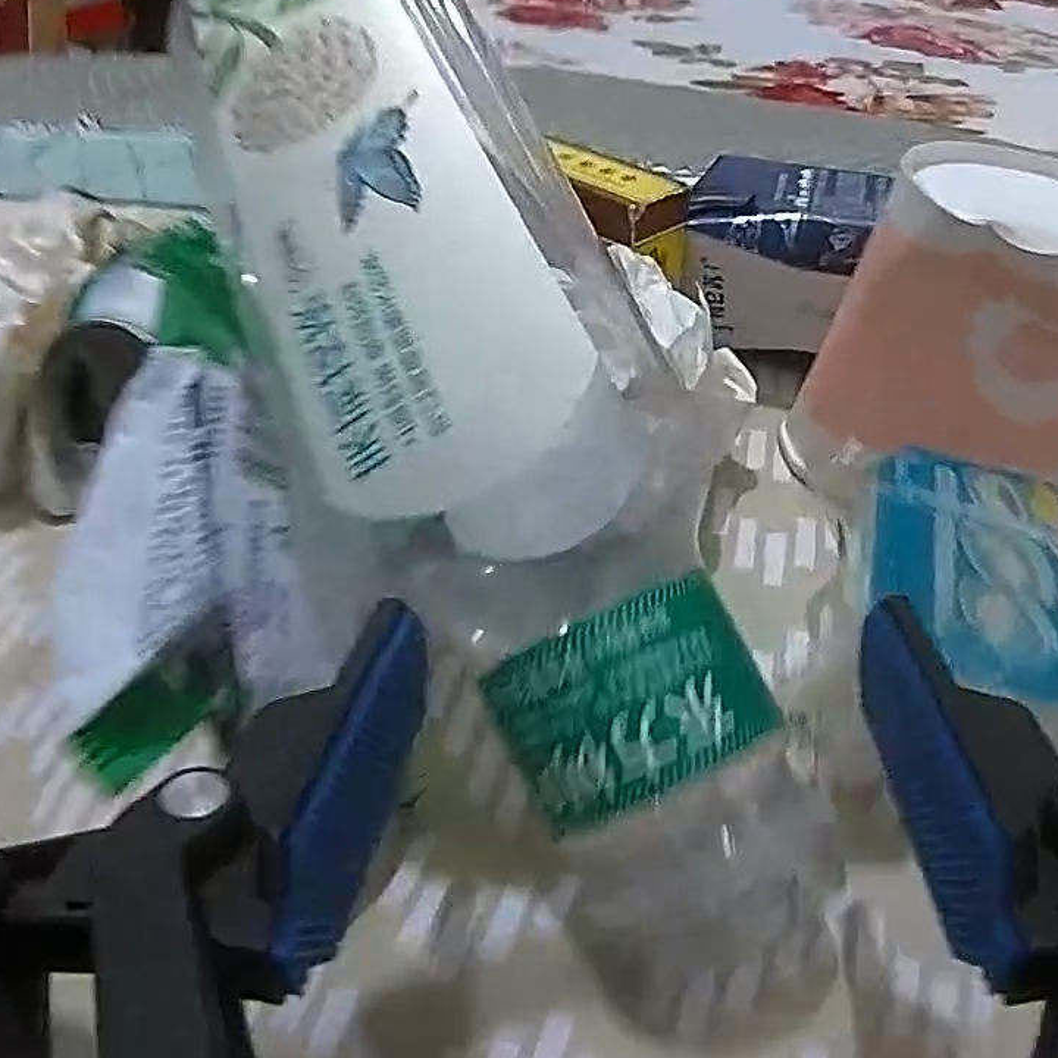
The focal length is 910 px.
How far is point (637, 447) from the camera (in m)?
0.124
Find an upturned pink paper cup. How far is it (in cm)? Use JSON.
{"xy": [994, 328], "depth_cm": 17.8}
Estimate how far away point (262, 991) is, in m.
0.059
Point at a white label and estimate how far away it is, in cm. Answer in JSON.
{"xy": [406, 225], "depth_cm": 12.6}
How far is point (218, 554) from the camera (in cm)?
11.8
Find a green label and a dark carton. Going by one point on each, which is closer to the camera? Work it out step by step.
Green label: pixel (641, 754), depth ≈ 11.4 cm
Dark carton: pixel (773, 240), depth ≈ 22.9 cm
Compare the depths: 11.4 < 22.9
Answer: green label
